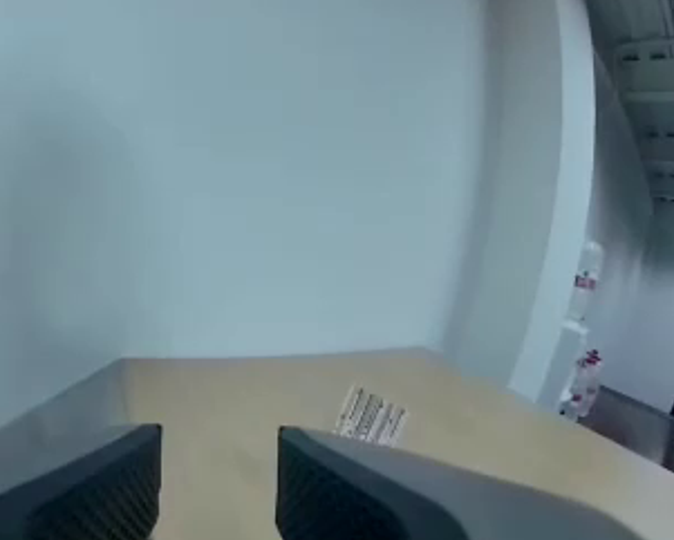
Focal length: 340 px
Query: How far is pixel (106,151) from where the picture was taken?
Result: 51.0 cm
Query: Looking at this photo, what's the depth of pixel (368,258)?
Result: 97.3 cm
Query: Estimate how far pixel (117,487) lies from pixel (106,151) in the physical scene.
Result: 64.4 cm
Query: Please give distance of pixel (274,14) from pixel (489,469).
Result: 102.6 cm
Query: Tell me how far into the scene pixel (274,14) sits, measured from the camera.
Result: 67.0 cm
